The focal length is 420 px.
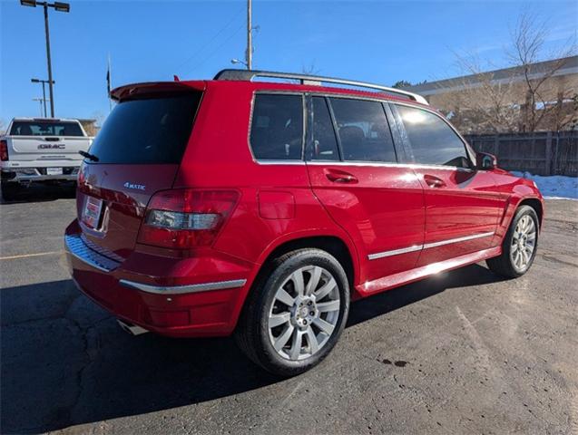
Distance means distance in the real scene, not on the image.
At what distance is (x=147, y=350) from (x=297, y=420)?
1.32 m

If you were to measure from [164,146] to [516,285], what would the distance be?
3.99 metres

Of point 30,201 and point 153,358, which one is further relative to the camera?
point 30,201

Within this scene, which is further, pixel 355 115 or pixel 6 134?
pixel 6 134

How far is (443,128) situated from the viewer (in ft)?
13.2

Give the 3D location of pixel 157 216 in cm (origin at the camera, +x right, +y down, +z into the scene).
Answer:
(-72, -1, 230)

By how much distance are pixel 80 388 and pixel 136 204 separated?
1.21 m

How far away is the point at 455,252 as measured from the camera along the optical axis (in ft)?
12.9

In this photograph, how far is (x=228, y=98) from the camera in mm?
2574

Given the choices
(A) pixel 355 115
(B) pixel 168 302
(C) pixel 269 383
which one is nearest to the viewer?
(B) pixel 168 302

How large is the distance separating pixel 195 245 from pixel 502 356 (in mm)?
2339

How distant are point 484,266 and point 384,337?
8.57 ft

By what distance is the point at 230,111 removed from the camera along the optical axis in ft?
8.38

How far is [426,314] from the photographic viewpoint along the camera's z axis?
12.3 feet

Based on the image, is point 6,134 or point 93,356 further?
point 6,134

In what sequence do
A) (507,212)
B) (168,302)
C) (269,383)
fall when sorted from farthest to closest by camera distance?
(507,212), (269,383), (168,302)

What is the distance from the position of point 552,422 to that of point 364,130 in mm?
2200

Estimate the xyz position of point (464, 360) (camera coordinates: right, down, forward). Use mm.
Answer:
(1232, 1006, 2982)

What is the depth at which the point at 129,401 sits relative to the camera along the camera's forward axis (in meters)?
2.49

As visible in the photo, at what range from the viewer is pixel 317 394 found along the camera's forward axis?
2582mm

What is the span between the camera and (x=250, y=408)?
8.01ft

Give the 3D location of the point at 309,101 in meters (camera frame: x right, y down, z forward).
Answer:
(0.15, -0.82, 2.96)

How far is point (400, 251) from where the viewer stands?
3348 millimetres
